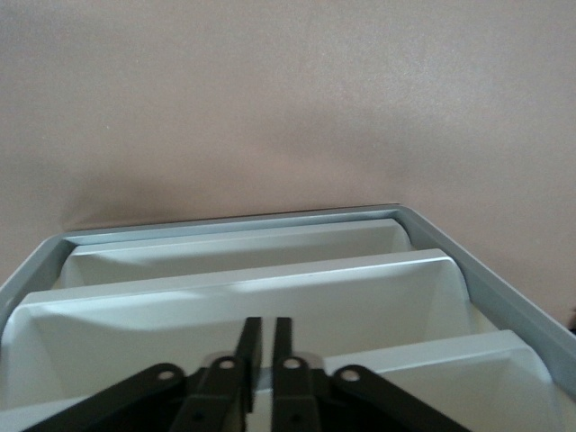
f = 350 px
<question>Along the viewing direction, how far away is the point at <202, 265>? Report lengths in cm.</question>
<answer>About 26.0 centimetres.</answer>
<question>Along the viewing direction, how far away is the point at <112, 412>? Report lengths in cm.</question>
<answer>About 9.5 centimetres.</answer>
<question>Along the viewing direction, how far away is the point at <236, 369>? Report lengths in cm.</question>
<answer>About 11.7 centimetres.</answer>
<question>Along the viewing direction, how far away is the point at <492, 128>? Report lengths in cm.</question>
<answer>About 29.0 centimetres.</answer>
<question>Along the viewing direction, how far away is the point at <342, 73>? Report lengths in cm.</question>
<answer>About 24.8 centimetres.</answer>
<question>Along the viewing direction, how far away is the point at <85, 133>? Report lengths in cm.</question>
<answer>About 23.2 centimetres.</answer>
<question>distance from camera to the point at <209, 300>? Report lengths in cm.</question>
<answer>About 20.1 centimetres.</answer>
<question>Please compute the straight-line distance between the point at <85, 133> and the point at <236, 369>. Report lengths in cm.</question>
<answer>About 19.8 centimetres.</answer>
